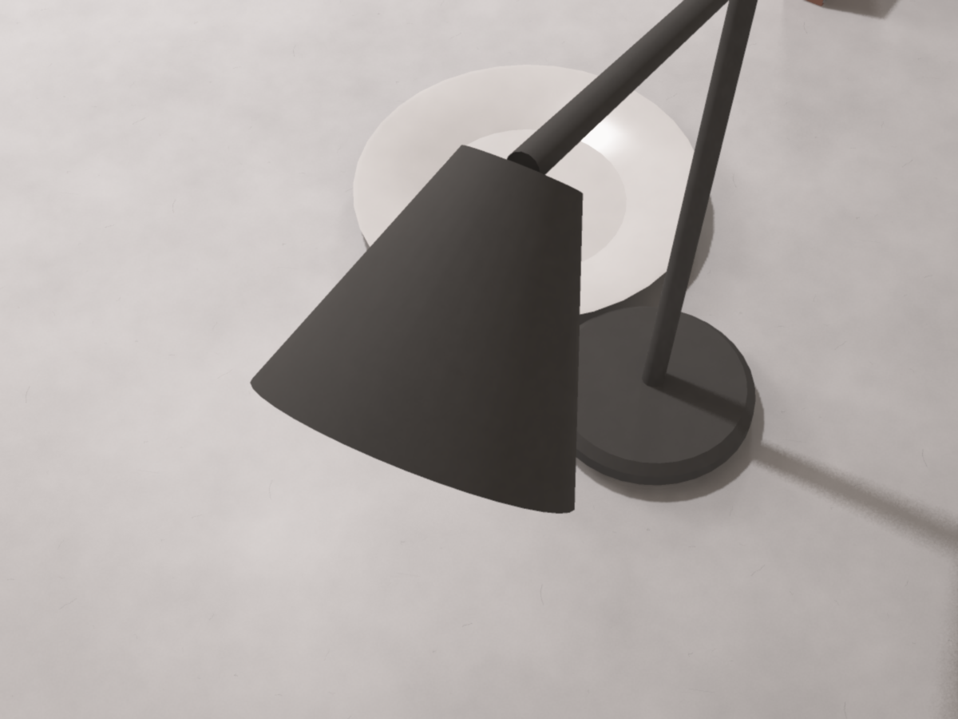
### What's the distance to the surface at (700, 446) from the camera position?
Approximately 710 millimeters.

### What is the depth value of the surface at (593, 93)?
458 millimeters or so.

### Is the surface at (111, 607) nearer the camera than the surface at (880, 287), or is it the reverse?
Closer: the surface at (111, 607)

